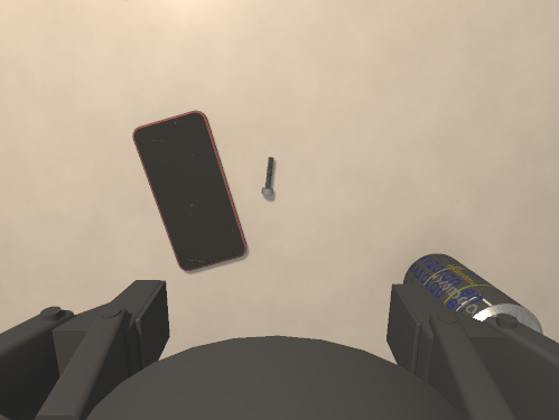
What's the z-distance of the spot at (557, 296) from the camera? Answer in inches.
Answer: About 16.0 in.
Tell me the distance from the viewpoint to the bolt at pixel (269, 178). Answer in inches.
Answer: About 14.1 in.
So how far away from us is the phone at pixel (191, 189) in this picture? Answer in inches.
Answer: About 14.1 in.
